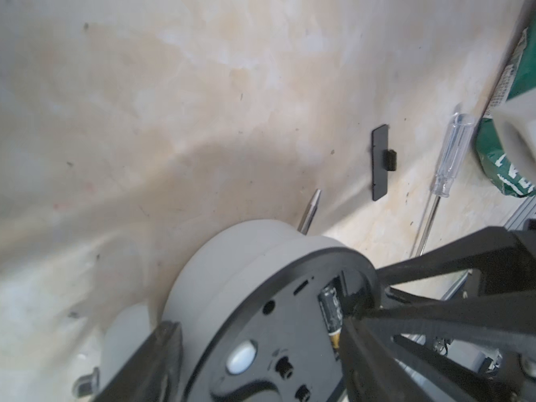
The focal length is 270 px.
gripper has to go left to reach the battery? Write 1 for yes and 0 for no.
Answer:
0
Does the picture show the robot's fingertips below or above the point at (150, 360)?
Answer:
Above
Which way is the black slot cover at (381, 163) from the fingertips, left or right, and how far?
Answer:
Right: 0.094 meters
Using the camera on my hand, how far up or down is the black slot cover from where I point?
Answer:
Up: 0.007 meters
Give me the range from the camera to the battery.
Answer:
0.120 meters
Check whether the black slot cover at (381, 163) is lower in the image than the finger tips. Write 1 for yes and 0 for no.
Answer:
0
